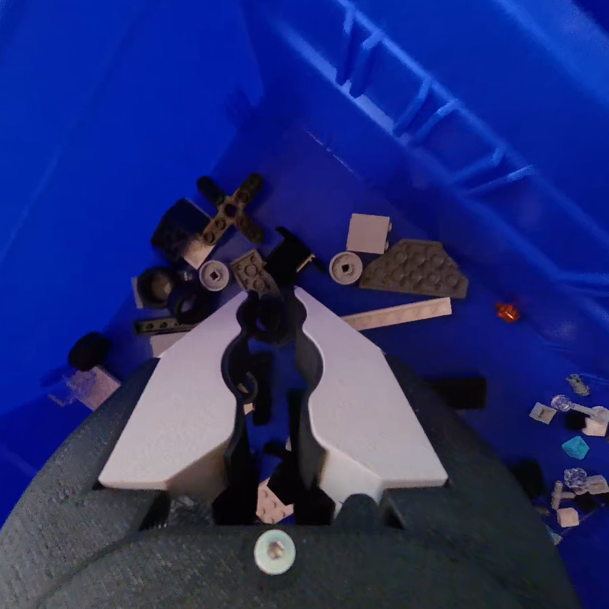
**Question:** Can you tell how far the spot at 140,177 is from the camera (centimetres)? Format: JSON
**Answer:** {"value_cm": 12.0}

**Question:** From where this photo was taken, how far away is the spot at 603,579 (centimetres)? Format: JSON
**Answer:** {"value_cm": 16.0}

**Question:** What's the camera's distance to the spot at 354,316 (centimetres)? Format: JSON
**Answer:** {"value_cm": 16.2}

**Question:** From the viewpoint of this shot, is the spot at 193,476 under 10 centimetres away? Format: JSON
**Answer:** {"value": true}

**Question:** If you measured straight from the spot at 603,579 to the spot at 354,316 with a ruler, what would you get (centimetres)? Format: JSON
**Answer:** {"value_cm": 16.7}

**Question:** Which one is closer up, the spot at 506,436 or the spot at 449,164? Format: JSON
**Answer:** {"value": "spot at 449,164"}

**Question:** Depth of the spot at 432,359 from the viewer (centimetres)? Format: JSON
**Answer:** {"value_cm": 17.0}

